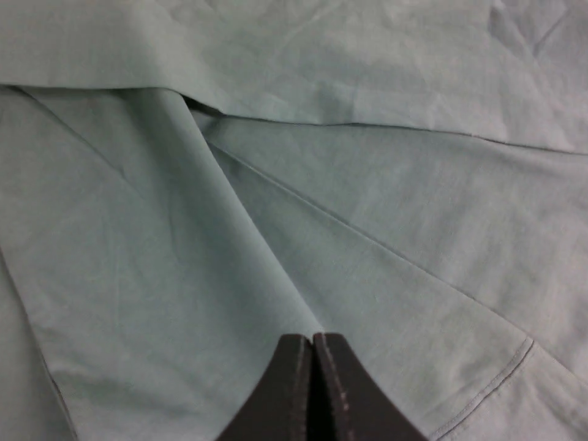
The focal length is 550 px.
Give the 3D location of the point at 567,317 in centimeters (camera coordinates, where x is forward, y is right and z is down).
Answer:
(29.7, 14.6, 5.2)

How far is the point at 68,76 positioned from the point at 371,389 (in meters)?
0.300

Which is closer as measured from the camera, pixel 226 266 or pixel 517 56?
pixel 226 266

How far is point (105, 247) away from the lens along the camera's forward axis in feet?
0.988

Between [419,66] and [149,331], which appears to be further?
[419,66]

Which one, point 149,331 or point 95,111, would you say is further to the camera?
point 95,111

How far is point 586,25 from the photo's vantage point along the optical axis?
34.4cm

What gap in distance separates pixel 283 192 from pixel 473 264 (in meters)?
0.111

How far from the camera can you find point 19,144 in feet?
1.038

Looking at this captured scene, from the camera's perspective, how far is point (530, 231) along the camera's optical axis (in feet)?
1.016

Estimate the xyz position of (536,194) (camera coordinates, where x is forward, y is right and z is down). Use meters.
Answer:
(0.315, 0.137, -0.015)

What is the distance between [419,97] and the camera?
0.328 m

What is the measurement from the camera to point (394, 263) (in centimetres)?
30.2

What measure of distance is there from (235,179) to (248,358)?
9.9 cm

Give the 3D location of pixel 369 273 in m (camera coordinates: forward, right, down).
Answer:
(0.301, 0.041, 0.029)

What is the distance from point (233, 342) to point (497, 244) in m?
0.154

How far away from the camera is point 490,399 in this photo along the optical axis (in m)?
0.285

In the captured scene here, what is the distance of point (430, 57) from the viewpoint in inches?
13.20

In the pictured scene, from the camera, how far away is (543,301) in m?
0.300

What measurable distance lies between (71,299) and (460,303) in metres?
0.207

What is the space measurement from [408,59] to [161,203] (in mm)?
169
